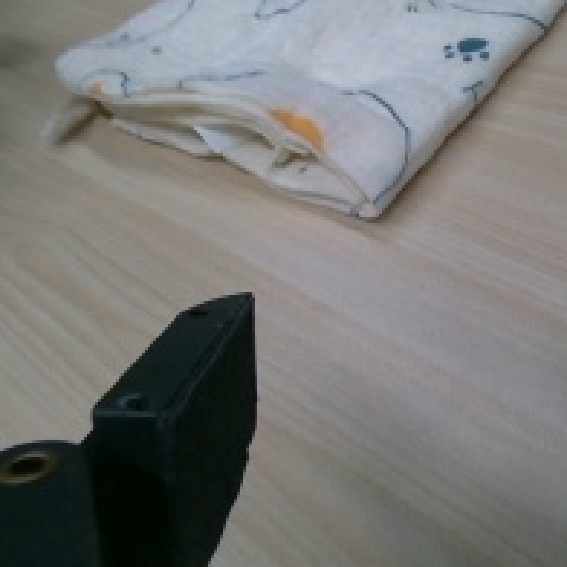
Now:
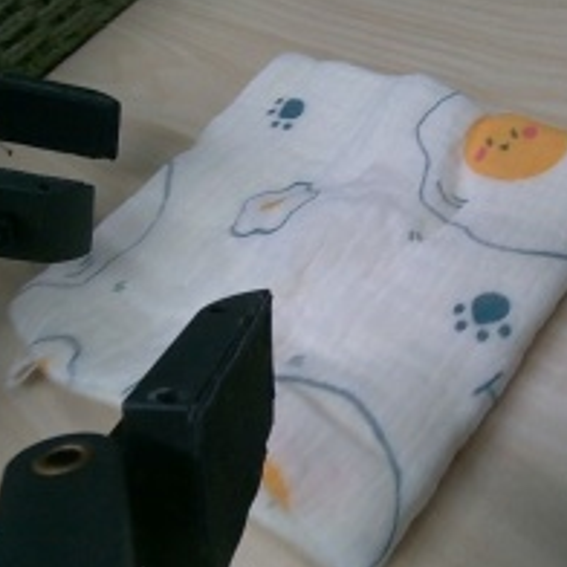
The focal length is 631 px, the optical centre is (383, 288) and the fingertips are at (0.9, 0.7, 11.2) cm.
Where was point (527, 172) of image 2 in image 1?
out of view
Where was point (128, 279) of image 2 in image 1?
[165, 45]
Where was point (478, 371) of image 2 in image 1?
[465, 78]
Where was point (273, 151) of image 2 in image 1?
out of view
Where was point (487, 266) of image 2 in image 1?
[468, 22]
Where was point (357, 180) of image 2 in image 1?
out of view
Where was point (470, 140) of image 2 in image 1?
out of view
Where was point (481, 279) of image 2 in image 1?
[464, 29]
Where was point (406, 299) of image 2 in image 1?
[405, 45]
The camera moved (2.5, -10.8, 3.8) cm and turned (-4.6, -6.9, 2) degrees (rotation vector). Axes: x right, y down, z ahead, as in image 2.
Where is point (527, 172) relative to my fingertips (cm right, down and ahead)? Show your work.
In image 1: out of view, so can't triangulate
Depth ≈ 18.9 cm
Right of the camera = (x - centre x) * depth / focal length = (527 - 383) * 18.9 / 631 = 4.3 cm
Down from the camera = (y - centre y) * depth / focal length = (172 - 288) * 18.9 / 631 = -3.5 cm
Offset = (right, down, depth) - fingertips = (4.3, -3.5, 18.9) - (0.9, 0.7, 11.2) = (3.4, -4.2, 7.7) cm
Between the fingers? no
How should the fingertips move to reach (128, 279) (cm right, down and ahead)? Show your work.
In image 1: (165, 45)
Lens distortion: small
Without the rotation = (165, 45) rotated by (4.6, 6.9, -2) degrees = (232, 1)
Parallax in y = 1 - 279 = -278 px
Pixels from centre = 1 - 288 = -287 px
Depth = (focal length * move down - pixels from centre * move ahead) / parallax = (631 * (-10.8) - (-287) * 3.8) / (-278) = (-6814.8 - (-1090.6)) / (-278) = -5724.2 / (-278) = 20.6 cm
Right of the camera = (x - centre x) * depth / focal length = (128 - 383) * 20.6 / 631 = -8.3 cm
Down from the camera = (y - centre y) * depth / focal length = (279 - 288) * 20.6 / 631 = -0.3 cm
Offset = (right, down, depth) - fingertips = (-8.3, -0.3, 20.6) - (0.9, 0.7, 11.2) = (-9.2, -1.0, 9.4) cm
Between the fingers? no
